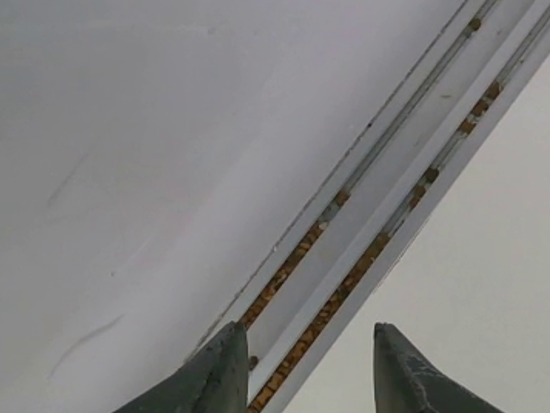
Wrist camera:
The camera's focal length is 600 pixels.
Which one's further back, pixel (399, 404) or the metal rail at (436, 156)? I think the metal rail at (436, 156).
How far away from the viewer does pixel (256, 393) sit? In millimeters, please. Roughly 350 mm.
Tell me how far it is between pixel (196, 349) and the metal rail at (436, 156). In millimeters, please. Around 195 mm.
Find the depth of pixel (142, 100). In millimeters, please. Looks like 352 mm.
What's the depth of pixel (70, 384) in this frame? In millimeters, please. The depth is 343 mm.
